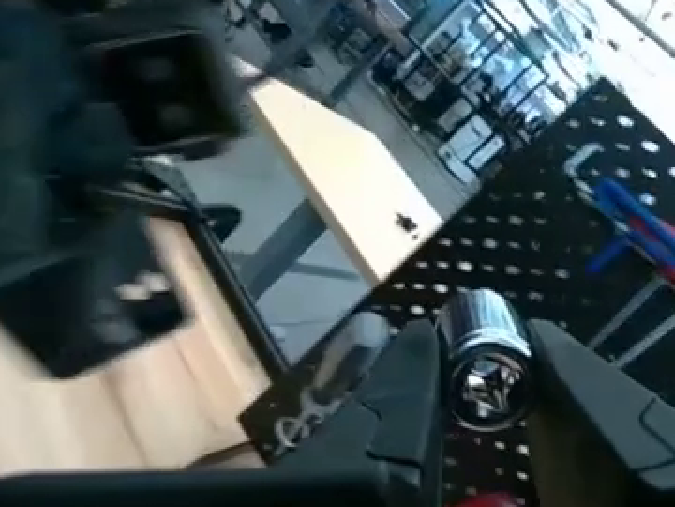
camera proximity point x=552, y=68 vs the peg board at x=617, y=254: the peg board at x=617, y=254
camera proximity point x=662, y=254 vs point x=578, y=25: point x=662, y=254
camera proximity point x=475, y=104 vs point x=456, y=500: point x=456, y=500
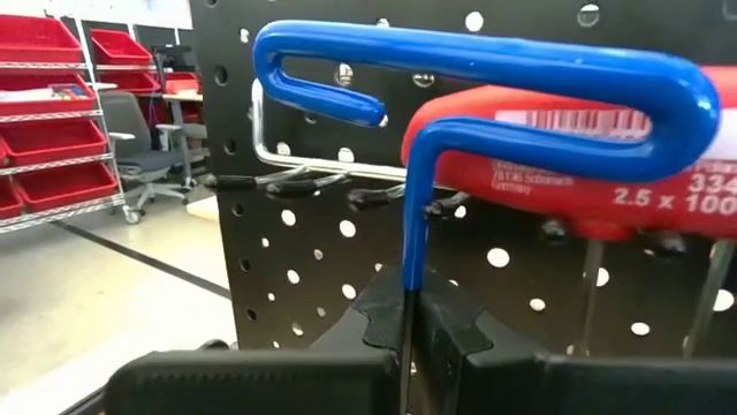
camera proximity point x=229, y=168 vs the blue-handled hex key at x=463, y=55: the blue-handled hex key at x=463, y=55
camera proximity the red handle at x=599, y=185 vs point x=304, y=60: the red handle at x=599, y=185
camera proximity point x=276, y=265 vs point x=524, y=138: point x=524, y=138
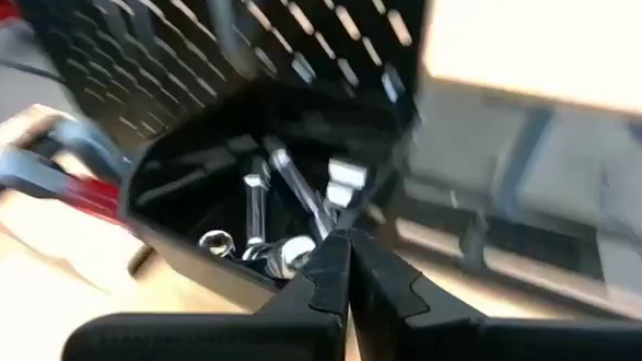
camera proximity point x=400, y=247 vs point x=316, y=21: point x=316, y=21
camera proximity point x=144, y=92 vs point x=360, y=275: point x=360, y=275
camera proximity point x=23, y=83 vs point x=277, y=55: point x=277, y=55
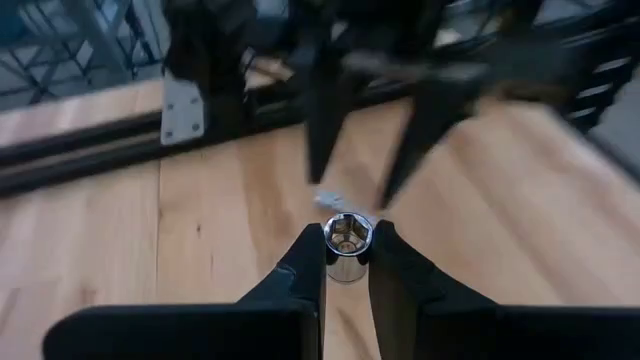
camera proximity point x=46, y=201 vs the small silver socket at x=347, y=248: the small silver socket at x=347, y=248
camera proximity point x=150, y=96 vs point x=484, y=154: point x=484, y=154
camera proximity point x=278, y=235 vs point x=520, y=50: point x=520, y=50
